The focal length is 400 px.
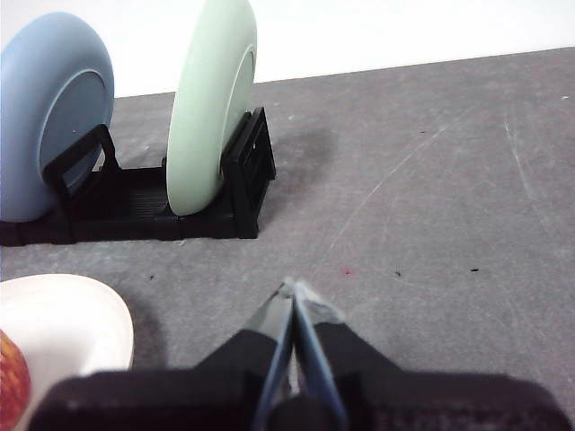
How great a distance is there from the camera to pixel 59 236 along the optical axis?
38.6 centimetres

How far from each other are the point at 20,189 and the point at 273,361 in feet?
1.113

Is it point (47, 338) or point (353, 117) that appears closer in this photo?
point (47, 338)

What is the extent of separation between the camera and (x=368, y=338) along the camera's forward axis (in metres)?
0.256

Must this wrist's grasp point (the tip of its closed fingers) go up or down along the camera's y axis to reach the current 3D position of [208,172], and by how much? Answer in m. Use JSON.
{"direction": "up", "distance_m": 0.058}

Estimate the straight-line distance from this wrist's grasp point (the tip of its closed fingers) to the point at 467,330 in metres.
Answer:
0.164

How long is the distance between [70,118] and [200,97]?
0.553 ft

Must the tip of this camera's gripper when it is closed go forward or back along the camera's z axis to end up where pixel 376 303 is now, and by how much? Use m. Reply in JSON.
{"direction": "forward", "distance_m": 0.145}

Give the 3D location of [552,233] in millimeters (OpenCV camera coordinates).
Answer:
(196, 15, 310)

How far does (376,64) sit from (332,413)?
2.387 ft

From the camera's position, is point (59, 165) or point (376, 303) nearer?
point (376, 303)

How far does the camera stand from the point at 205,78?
0.272 metres

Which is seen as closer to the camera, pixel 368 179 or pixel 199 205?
pixel 199 205

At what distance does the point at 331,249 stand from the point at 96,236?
224 millimetres

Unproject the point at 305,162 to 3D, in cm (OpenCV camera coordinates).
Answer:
(1.2, -5.9, 46.6)

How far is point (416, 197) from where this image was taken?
376 millimetres

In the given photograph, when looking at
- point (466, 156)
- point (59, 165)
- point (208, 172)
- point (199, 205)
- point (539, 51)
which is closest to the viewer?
point (208, 172)

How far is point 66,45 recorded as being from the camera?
328mm

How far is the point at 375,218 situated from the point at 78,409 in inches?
12.68

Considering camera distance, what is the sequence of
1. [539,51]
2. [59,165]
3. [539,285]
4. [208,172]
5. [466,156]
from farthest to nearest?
[539,51] > [466,156] > [59,165] > [208,172] > [539,285]

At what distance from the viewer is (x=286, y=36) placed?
2.336ft

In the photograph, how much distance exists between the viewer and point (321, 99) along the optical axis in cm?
63.4

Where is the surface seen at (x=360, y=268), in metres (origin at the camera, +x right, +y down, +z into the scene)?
(0.050, 0.042, 0.308)

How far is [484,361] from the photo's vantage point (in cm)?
23.2

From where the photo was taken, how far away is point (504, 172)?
389mm

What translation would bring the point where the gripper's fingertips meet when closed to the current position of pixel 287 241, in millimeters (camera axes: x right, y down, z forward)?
(-6, -3, 216)

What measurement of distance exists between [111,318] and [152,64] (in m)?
0.621
